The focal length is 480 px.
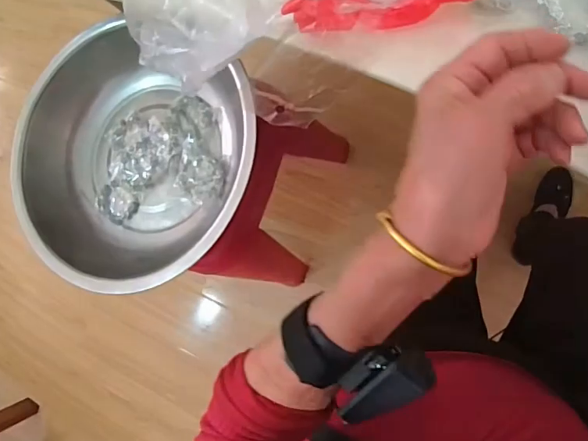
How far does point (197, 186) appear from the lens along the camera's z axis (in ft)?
2.12

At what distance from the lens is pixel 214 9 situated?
10.09 inches

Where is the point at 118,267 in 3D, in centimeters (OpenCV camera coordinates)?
(-26.0, 6.6, 67.4)

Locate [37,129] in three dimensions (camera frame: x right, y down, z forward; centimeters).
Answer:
(-37.6, -14.0, 62.4)

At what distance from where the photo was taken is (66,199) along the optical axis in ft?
2.15

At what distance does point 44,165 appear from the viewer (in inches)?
25.19

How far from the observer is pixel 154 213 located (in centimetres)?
66.6

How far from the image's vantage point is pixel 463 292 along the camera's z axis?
54.8 centimetres

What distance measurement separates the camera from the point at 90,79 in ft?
2.10

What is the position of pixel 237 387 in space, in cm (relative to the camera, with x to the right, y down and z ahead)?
(-3.8, 10.8, 29.8)

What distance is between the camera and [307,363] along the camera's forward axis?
264 millimetres

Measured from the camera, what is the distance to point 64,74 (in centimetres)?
62.4
